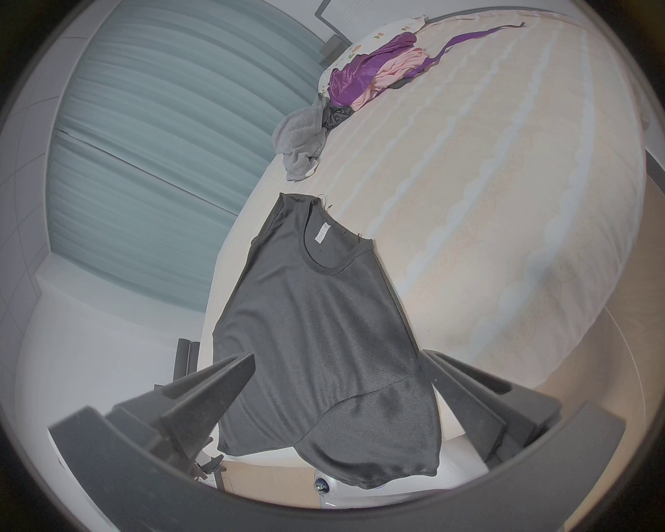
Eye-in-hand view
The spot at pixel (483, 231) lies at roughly 0.111m from the camera.
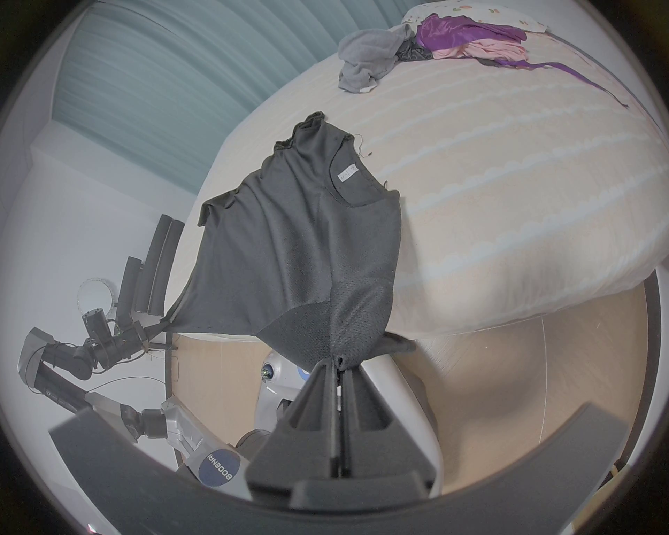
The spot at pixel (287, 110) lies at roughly 0.527m from the camera.
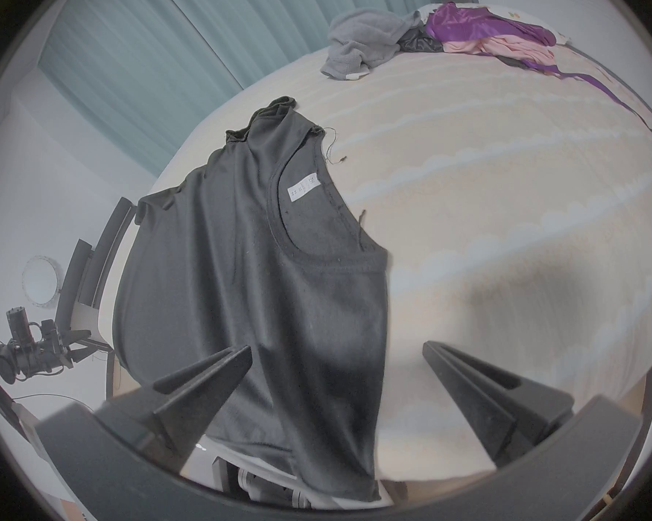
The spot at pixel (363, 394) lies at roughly 0.084m from the camera.
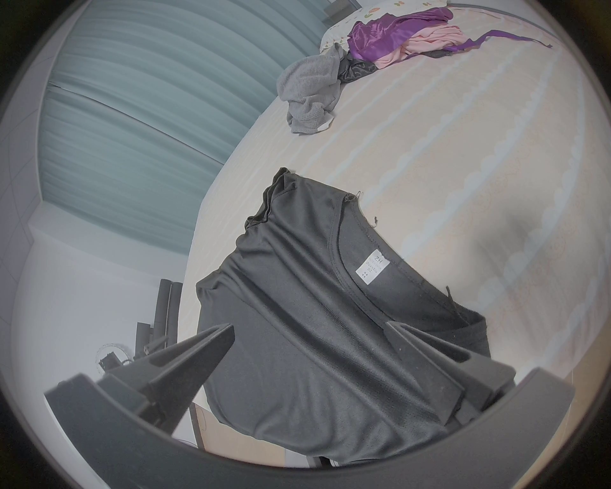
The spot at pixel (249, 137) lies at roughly 0.819m from the camera.
